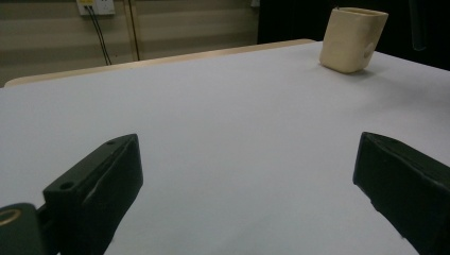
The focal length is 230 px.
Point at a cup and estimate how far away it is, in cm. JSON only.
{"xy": [355, 27], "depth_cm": 41.1}
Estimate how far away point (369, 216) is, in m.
0.19
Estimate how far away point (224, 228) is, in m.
0.17
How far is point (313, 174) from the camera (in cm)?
22.7
